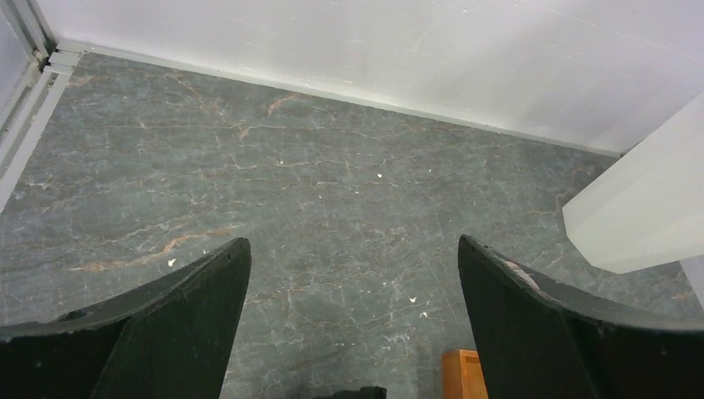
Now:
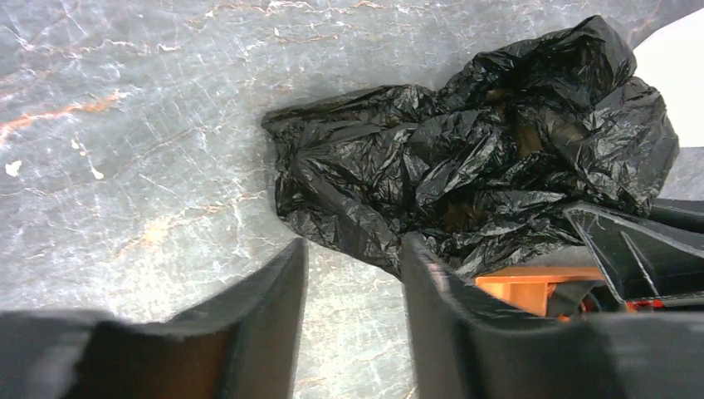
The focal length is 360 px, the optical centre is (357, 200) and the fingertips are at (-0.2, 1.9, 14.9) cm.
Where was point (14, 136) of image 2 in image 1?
[176, 246]
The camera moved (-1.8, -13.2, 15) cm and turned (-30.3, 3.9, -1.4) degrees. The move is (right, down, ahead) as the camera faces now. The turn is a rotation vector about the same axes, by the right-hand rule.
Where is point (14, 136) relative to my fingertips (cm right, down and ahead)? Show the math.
Match in image 1: (176, 246)
Lens distortion: small
Corrected for the turn = (176, 246) rotated by (30.3, -3.9, 1.4) degrees = (128, 39)
Disparity in x = 128 − 14 = 114 px
Pixels from centre = 128 − 357 = -229 px
Depth = (focal length × move right − pixels from centre × move ahead) / disparity = (360 × (-1.8) − (-229) × 15) / 114 = (-648 − (-3435)) / 114 = 2787 / 114 = 24.4 cm
Right of the camera ≈ -23.5 cm
Down from the camera ≈ -4.4 cm
From the fingertips = (right, down, depth) − fingertips = (-23.5, -4.4, 24.4) − (-0.2, 1.9, 14.9) = (-23.3, -6.3, 9.5) cm
Between the fingers? no
